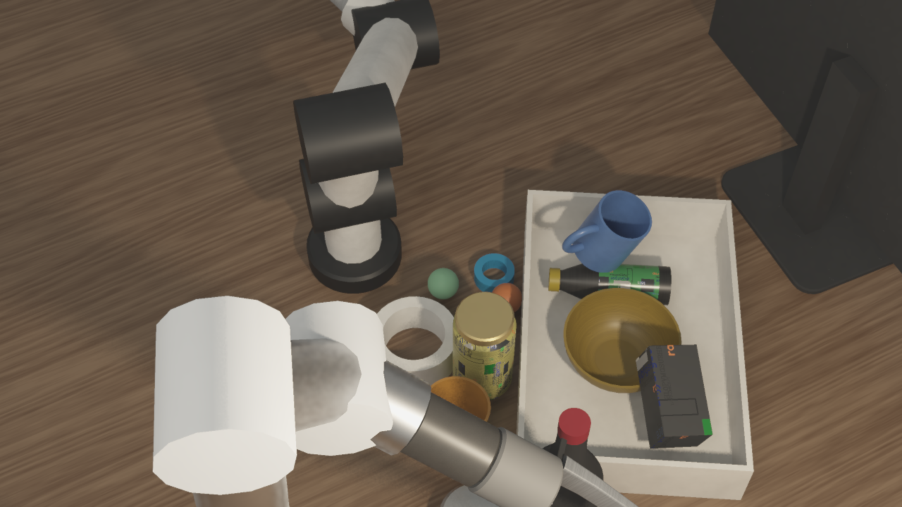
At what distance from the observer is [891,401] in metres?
1.48

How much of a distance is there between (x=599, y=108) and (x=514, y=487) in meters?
0.89

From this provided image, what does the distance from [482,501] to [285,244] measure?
0.46 m

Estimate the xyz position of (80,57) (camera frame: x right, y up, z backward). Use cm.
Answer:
(-55.2, 29.3, -181.8)

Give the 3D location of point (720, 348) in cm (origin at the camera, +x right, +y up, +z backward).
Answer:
(33.5, -11.8, -151.7)

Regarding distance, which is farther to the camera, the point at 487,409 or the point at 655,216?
the point at 655,216

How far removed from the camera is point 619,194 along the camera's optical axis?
148.4 cm

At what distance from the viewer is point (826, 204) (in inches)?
61.77

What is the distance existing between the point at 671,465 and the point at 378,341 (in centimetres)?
51.7

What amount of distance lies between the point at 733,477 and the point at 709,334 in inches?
8.99

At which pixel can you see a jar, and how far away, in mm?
(485, 341), 1366 mm

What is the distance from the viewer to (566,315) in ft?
5.07

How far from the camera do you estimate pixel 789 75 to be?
1565mm

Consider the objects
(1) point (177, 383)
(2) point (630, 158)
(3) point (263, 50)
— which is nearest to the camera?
(1) point (177, 383)

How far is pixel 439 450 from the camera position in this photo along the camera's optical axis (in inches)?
37.76

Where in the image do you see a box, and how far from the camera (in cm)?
(674, 396), 136.5 cm

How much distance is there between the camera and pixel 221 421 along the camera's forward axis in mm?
690

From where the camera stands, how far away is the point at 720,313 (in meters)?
1.55

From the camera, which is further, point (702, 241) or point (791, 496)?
point (702, 241)
